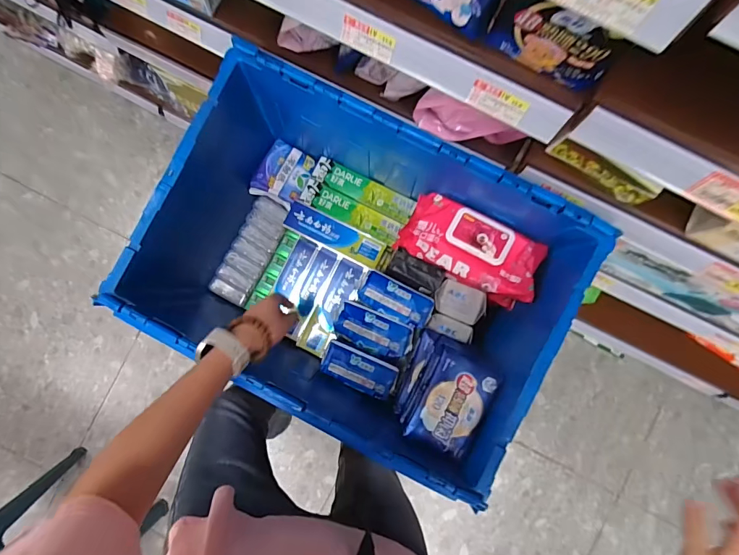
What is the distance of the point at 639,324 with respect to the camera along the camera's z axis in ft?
4.349

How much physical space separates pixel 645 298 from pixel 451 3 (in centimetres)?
74.3

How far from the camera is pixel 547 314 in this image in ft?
2.308

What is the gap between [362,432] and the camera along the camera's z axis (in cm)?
69.7

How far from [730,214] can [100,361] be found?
5.160 feet

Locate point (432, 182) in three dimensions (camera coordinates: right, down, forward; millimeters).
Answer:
(102, -158, 702)

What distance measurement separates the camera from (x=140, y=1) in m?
0.647

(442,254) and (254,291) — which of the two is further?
(254,291)

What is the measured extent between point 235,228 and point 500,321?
54.2 centimetres

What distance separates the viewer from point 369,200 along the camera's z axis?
0.773 metres

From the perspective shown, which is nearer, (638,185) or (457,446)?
(638,185)

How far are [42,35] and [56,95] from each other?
9.67 inches

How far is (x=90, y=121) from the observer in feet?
4.561

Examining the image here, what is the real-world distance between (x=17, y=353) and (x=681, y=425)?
7.187ft

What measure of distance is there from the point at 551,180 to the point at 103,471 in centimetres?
62.6

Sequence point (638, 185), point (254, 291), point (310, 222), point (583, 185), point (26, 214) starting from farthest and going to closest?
point (26, 214) > point (254, 291) > point (310, 222) > point (583, 185) > point (638, 185)

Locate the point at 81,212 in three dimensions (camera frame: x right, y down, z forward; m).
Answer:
(-0.951, -0.213, 1.316)

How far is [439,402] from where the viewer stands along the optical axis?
609mm

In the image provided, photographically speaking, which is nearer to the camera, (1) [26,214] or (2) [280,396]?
(2) [280,396]

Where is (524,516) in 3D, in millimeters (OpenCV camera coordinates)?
(484, 752, 1354)

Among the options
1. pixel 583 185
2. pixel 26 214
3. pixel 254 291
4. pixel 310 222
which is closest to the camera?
pixel 583 185

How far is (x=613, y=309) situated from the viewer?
131.9 cm

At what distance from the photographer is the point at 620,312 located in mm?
1326
